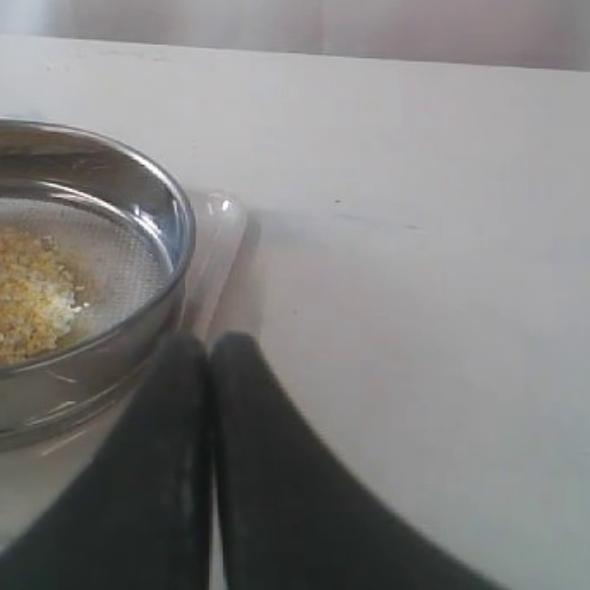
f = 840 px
To be horizontally centred in the wrist-camera photo, does the wide shallow steel sieve need to move right or left? right
Moving the gripper 20 cm ahead, are its fingertips carried past the wide shallow steel sieve? (Y/N) N
